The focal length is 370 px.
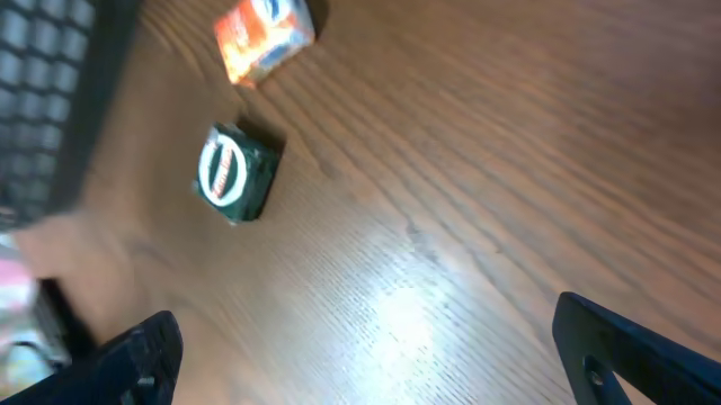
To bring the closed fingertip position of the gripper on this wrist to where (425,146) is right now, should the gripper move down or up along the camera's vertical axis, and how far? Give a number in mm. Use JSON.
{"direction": "up", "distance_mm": 68}

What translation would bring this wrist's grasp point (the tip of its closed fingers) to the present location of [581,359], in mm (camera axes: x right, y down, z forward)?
(50, 0, -15)

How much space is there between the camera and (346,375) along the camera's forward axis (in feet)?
0.868

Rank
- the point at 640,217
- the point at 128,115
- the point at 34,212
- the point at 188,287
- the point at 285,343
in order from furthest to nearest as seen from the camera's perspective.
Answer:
the point at 34,212 > the point at 128,115 > the point at 188,287 > the point at 285,343 > the point at 640,217

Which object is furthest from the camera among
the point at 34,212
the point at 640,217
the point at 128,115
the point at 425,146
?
the point at 34,212

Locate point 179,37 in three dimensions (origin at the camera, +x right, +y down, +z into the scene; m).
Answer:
(-0.173, -0.159, 0.354)

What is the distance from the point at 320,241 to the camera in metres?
0.272

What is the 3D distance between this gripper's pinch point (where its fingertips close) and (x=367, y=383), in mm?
185

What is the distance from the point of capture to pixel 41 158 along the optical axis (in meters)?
0.400

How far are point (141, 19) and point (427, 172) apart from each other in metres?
0.365

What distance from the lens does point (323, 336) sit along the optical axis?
27.4 cm

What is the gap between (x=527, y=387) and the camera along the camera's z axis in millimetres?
201

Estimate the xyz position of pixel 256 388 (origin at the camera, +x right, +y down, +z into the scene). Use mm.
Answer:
(-87, 163, 314)

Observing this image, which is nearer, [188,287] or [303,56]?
[303,56]

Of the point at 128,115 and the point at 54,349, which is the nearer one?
the point at 128,115

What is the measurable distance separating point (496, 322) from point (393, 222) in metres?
0.085

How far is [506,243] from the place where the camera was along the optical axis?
205mm

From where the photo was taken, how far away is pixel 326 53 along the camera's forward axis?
0.265m

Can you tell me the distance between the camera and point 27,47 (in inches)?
13.03

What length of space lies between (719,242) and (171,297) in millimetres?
419

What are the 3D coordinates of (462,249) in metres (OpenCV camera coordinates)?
(0.063, 0.029, 0.218)

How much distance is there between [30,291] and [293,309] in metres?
0.515

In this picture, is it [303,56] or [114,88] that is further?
[114,88]

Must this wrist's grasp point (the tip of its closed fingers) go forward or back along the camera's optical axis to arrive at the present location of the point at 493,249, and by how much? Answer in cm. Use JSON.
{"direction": "forward", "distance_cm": 11.4}

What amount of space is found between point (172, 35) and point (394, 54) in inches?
9.91

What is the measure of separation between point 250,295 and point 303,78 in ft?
0.608

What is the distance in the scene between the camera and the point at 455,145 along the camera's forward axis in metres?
0.218
